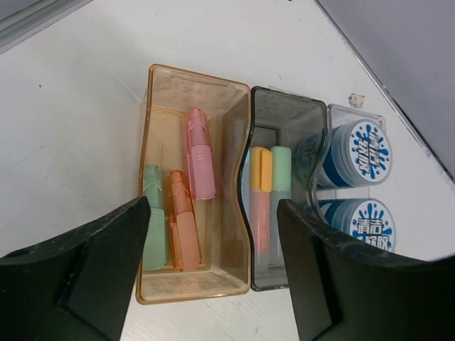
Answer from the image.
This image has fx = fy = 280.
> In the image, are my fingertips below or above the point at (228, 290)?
above
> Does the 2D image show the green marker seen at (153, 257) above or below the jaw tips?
below
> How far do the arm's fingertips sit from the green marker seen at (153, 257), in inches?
4.0 inches
